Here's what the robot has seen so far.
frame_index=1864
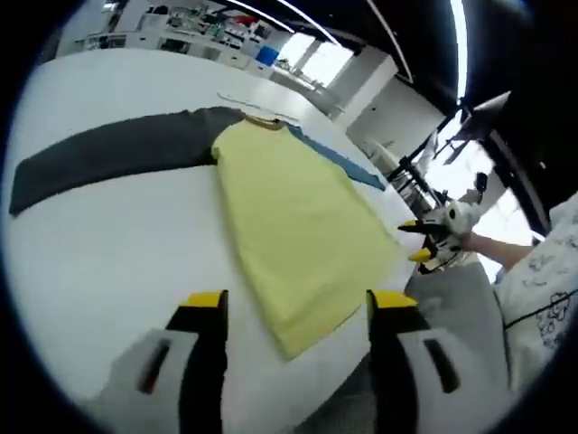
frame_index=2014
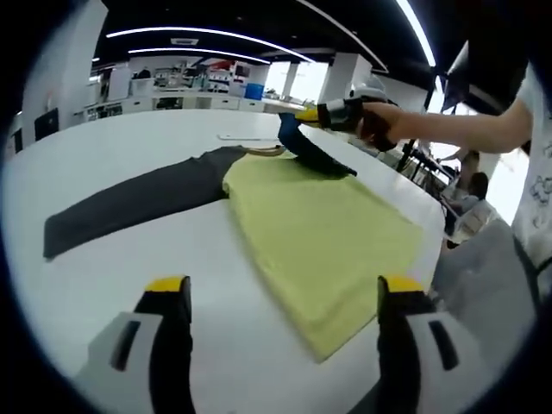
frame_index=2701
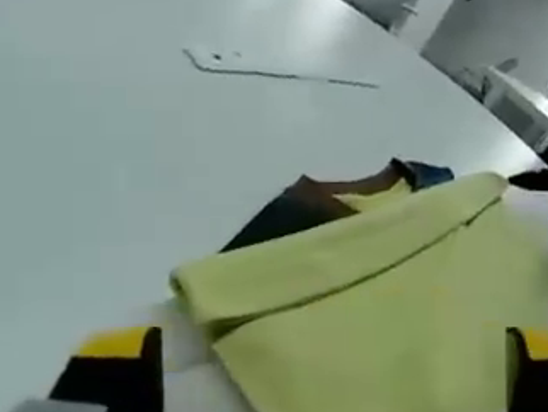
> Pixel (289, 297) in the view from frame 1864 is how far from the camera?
17 centimeters
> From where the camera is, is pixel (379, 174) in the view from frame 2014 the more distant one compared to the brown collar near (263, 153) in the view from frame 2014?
yep
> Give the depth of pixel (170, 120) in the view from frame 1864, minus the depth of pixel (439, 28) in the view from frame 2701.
-408 centimeters
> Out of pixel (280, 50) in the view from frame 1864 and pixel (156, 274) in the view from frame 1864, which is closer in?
pixel (156, 274) in the view from frame 1864
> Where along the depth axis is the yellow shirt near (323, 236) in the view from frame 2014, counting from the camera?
24 centimeters
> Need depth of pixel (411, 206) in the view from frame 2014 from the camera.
44 centimeters
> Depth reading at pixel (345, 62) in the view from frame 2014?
330 centimeters
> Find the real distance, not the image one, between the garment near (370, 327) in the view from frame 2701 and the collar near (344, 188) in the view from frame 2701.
12 centimeters
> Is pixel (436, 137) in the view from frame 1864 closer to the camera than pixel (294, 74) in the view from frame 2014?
yep
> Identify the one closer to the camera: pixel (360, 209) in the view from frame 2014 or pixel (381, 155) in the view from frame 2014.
pixel (360, 209) in the view from frame 2014
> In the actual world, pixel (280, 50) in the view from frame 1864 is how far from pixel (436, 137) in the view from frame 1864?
604 centimeters
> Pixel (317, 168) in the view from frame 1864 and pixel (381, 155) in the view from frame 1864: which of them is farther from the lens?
pixel (381, 155) in the view from frame 1864
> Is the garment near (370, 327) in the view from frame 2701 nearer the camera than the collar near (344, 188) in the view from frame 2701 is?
yep
